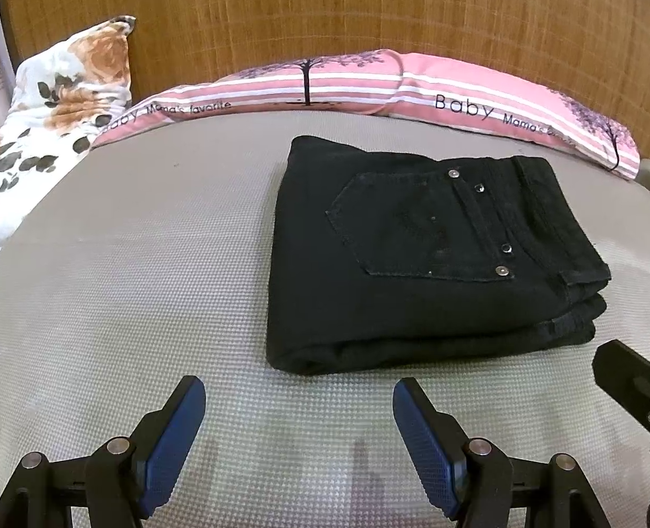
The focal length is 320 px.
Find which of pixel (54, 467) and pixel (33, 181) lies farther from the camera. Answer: pixel (33, 181)
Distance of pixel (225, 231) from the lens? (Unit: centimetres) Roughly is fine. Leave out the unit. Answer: 28
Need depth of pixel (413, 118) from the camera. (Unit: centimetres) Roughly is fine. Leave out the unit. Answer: 45
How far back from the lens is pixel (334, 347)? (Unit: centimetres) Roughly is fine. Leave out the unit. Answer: 17
